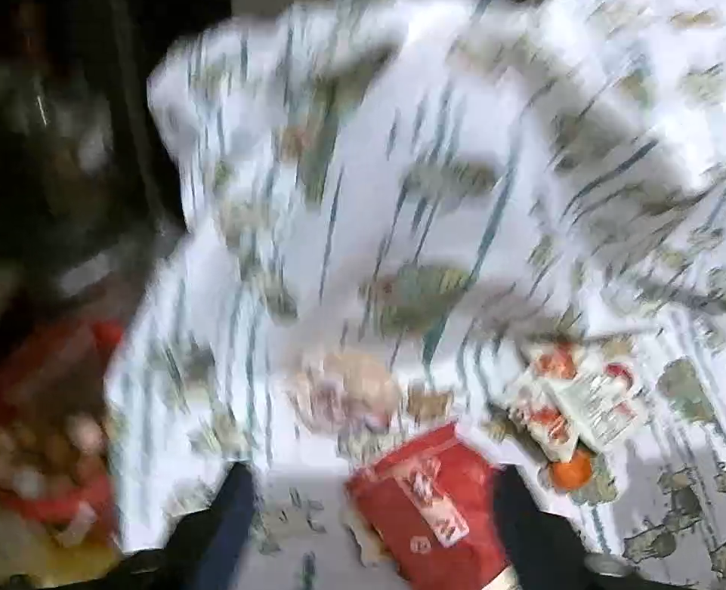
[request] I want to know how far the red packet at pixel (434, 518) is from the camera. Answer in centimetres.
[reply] About 26.1 centimetres.
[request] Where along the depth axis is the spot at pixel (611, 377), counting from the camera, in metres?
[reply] About 0.341 metres.
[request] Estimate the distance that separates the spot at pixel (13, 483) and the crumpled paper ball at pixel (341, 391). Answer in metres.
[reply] About 0.368 metres.
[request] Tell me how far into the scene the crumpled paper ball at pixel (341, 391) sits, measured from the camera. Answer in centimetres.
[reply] About 28.6 centimetres.
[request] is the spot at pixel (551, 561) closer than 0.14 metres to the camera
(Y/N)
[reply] Y.
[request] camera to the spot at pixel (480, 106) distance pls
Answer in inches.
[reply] About 8.4 inches.
